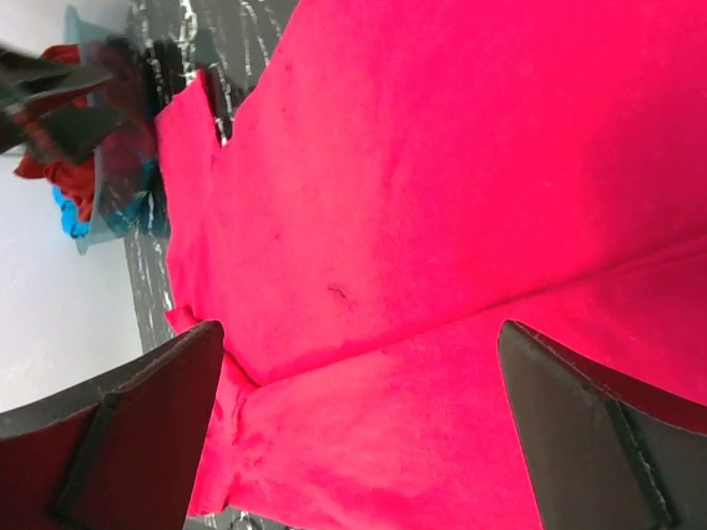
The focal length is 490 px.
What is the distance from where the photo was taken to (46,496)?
6.8cm

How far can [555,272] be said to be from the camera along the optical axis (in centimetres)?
17.5

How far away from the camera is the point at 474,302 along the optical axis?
209 millimetres

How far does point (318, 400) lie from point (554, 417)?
9.24 inches

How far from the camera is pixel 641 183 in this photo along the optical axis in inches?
5.80

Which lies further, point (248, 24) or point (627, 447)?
point (248, 24)

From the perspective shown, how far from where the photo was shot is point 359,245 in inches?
10.83

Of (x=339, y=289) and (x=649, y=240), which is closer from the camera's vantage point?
(x=649, y=240)

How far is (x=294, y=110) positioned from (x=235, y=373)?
0.24 m

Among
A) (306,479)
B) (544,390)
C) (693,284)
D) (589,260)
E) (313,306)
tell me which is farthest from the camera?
(306,479)

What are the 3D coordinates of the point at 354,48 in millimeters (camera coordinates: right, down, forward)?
(1, -115, 260)

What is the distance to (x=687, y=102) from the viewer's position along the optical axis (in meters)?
0.13

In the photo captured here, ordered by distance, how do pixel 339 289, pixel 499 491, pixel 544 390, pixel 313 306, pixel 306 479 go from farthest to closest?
pixel 306 479 > pixel 313 306 > pixel 339 289 > pixel 499 491 > pixel 544 390

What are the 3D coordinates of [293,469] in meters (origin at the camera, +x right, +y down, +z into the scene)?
(-0.046, 0.156, 0.371)

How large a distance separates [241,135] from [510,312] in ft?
0.91

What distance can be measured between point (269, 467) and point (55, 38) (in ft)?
2.26

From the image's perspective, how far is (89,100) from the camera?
0.56 metres

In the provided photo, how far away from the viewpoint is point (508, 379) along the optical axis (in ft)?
0.46

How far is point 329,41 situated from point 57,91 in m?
0.30

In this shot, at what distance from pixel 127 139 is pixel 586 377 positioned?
61.3 cm

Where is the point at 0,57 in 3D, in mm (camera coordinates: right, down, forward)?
(-313, -183, 437)

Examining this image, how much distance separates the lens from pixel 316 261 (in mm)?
318

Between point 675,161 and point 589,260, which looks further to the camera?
point 589,260
